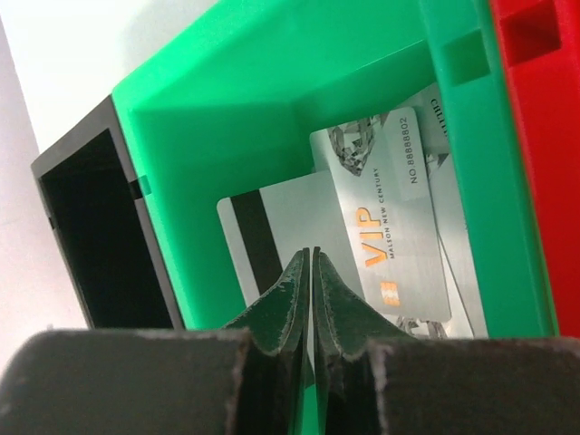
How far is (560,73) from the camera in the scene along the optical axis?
52 mm

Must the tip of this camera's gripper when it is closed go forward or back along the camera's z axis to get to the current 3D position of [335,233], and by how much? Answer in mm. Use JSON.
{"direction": "forward", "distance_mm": 26}

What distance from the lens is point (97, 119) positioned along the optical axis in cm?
15.5

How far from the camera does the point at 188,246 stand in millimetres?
143

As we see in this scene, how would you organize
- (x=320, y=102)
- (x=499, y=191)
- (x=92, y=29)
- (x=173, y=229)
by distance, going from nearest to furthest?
1. (x=499, y=191)
2. (x=173, y=229)
3. (x=320, y=102)
4. (x=92, y=29)

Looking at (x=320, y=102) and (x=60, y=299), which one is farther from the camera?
(x=60, y=299)

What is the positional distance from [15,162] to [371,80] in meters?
0.48

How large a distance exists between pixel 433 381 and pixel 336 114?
149 mm

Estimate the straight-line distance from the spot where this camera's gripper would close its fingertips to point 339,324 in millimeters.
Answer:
70

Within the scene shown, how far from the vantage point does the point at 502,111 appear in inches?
2.29

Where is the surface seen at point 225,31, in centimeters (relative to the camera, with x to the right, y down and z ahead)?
(-1.5, -4.5, 9.5)

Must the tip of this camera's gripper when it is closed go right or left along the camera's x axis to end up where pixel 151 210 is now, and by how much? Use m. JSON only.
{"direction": "left", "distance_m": 0.057}

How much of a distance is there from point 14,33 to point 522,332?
502 millimetres

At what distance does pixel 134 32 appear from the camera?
26.0 cm

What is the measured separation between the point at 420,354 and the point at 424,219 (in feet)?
0.40

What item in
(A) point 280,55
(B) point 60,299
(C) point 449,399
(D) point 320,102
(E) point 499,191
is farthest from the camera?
(B) point 60,299

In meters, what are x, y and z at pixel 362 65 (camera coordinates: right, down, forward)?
(0.029, -0.059, 0.150)

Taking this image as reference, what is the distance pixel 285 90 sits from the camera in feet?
0.53

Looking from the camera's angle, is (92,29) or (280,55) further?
(92,29)

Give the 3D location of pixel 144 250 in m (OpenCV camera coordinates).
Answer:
(-0.092, 0.021, 0.254)

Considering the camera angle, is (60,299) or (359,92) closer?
(359,92)

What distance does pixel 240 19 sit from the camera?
3.58 inches

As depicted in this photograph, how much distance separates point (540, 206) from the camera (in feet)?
0.19

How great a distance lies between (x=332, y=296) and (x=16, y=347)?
54.2cm

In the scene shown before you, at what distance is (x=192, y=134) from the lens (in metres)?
0.15

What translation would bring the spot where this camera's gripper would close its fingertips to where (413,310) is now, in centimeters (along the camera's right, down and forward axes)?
(4.4, 2.2, 1.1)

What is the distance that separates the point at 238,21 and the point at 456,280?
11.5cm
